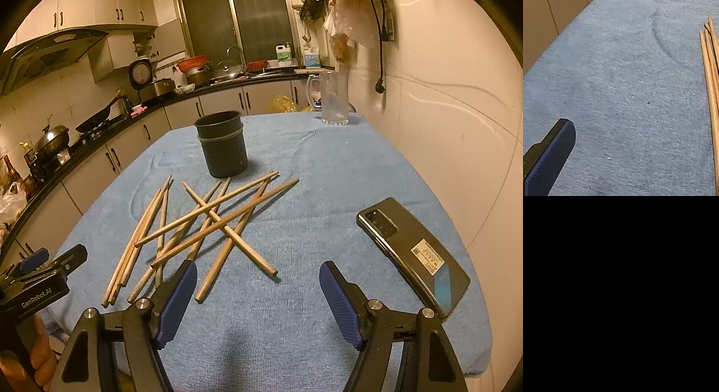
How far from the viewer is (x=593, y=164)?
182 millimetres

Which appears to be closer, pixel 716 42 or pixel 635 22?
pixel 716 42

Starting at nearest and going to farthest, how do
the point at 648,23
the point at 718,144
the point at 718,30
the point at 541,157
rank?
the point at 541,157
the point at 718,144
the point at 718,30
the point at 648,23

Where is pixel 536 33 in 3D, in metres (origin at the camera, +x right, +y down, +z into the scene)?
(-0.462, -0.313, 1.024)

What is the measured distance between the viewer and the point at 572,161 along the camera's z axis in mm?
187

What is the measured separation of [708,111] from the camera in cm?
19.6

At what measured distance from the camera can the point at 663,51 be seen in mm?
264

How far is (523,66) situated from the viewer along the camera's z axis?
0.999m

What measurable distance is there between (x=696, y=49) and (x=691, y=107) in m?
0.096

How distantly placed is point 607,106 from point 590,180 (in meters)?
0.080

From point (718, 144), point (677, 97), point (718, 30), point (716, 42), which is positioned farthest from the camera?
point (718, 30)

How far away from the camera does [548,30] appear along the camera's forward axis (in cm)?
110.9

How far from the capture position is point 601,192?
6.46 inches

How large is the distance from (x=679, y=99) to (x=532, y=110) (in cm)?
16.5

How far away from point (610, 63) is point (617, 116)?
0.080 metres

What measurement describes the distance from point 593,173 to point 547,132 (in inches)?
2.68

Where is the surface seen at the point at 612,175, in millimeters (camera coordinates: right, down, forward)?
(-10, 66, 173)

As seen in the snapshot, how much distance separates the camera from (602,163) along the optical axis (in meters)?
0.181

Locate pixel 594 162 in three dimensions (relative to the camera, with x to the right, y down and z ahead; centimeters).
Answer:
(-2.5, 5.8, 18.3)

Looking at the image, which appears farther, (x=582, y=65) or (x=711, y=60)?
(x=582, y=65)

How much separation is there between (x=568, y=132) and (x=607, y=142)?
0.088 meters

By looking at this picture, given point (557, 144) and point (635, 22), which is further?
point (635, 22)

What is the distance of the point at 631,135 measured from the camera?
0.195 meters
